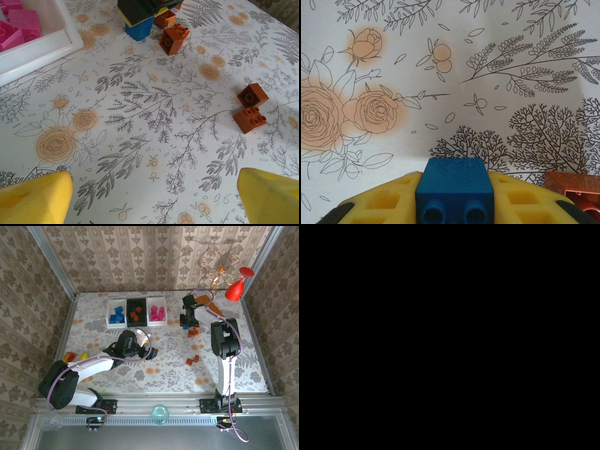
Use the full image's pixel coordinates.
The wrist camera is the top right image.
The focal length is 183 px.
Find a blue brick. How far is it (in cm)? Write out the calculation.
Location: (453, 187)
Endpoints: (416, 190), (493, 190)
Size in pixels = 493 - 416 = 77 px
Actual size ~ 3.0 cm
Depth = focal length * actual size / size in pixels = 183 * 3.0 / 77 = 7.1 cm
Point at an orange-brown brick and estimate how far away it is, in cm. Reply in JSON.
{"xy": [575, 190], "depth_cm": 8.4}
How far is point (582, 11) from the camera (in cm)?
9.6
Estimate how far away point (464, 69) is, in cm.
10.4
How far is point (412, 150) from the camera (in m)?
0.111
